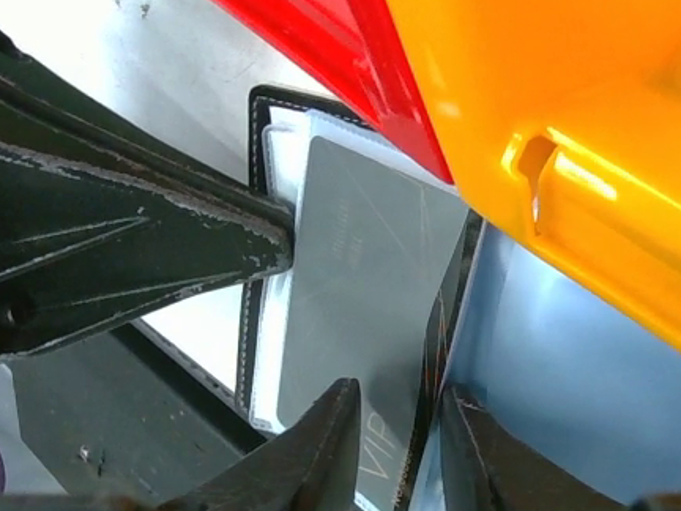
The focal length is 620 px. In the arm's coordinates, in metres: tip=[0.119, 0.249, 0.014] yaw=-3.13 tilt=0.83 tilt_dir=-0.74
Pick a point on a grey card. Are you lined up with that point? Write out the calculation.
Grey card: pixel (377, 234)
Going straight down, the gripper lands at: (405, 389)
Gap right in the image ≈ -0.009 m
Gap up in the image ≈ 0.037 m
Image right, in the arm's axes = (cos(yaw), sin(yaw)) = (cos(-3.13), sin(-3.13)) = (-1.000, -0.012)
Image up, in the arm's axes = (-sin(yaw), cos(yaw)) = (0.012, -1.000)
Move = gap right × image right + gap up × image up = -0.009 × (-1.000, -0.012) + 0.037 × (0.012, -1.000) = (0.009, -0.037) m
Target = tip + move = (0.119, 0.249) + (0.009, -0.037) = (0.128, 0.212) m
Length of the move = √(0.009² + (-0.037)²) = 0.038 m
Lined up (within 0.02 m)? 0.038 ≥ 0.02, so no
